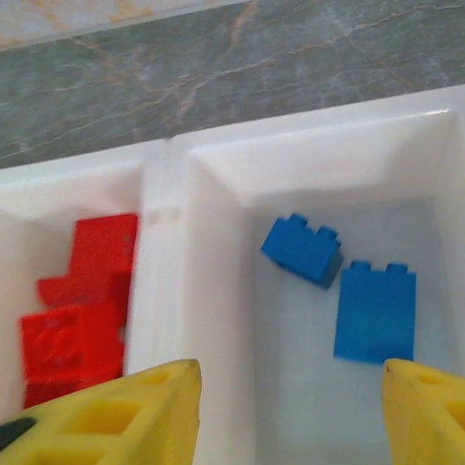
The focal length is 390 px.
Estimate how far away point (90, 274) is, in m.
0.201
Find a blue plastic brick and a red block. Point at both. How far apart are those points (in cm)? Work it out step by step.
Blue plastic brick: pixel (307, 253), depth ≈ 17.8 cm
Red block: pixel (103, 243), depth ≈ 20.4 cm
Gap across the image ≈ 10.8 cm
Depth gap = 20.4 - 17.8 = 2.6 cm
Distance = √(gap across the image² + depth gap²) = √(10.8² + 2.6²) = 11.1 cm
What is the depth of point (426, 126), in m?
0.138
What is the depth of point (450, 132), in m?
0.139
